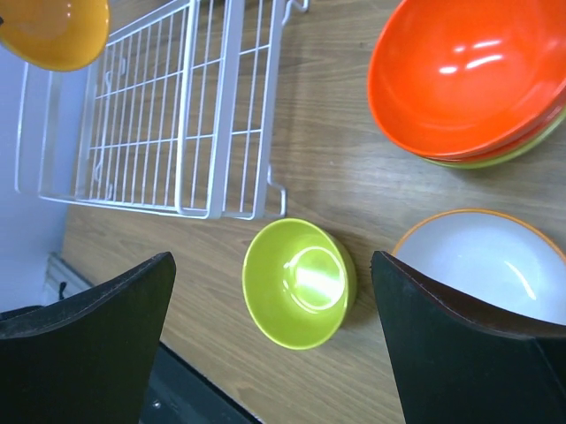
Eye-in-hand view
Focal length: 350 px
**Question:** So which is further, the point at (x=355, y=362) or the point at (x=50, y=254)?
**Answer:** point at (x=50, y=254)

**Question:** Find the depth of the point at (x=334, y=336). In cm, please. Digits only.
**Answer:** 33.1

**Question:** I need to know which of the point at (x=373, y=173) and the point at (x=240, y=189) is farther from the camera.
**Answer:** point at (x=240, y=189)

**Question:** Depth of the point at (x=254, y=135) from the viewer? In cm, please. Digits only.
**Answer:** 40.9

